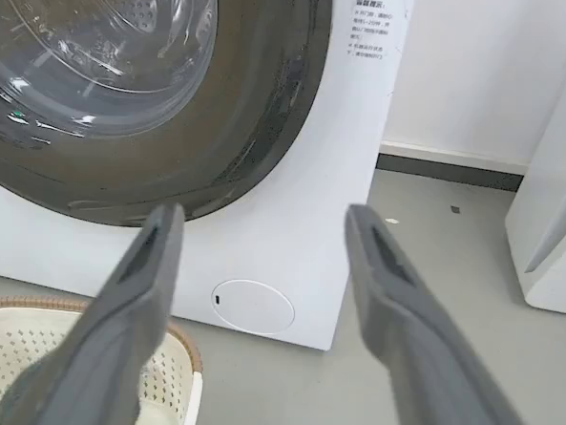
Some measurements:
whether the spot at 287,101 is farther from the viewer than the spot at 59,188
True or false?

false

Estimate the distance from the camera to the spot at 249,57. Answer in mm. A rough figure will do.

377 mm

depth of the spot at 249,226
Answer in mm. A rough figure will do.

537 mm

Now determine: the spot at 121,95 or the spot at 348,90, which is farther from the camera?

the spot at 121,95

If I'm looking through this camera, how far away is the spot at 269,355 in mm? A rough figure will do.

682 mm

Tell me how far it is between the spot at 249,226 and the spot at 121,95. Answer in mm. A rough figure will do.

203 mm

